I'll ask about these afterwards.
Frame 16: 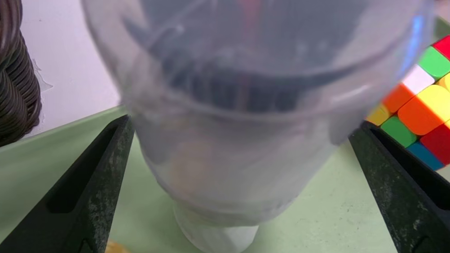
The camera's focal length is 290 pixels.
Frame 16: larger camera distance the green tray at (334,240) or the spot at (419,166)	green tray at (334,240)
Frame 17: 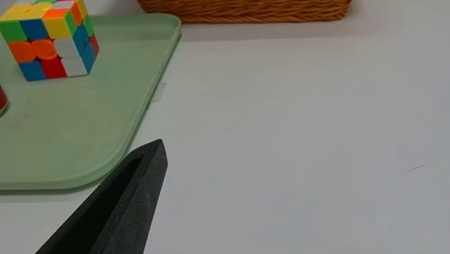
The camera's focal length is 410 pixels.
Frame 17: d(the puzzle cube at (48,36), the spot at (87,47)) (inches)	1.4
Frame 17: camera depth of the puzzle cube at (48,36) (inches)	15.0
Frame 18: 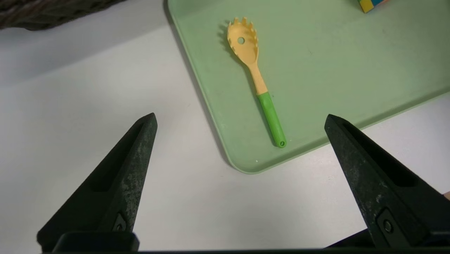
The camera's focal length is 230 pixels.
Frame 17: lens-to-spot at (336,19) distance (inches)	17.9
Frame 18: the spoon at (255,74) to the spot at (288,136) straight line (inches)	3.7
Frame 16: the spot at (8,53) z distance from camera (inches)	3.8
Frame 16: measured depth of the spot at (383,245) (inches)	6.6
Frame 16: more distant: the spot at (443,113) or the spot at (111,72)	spot at (111,72)
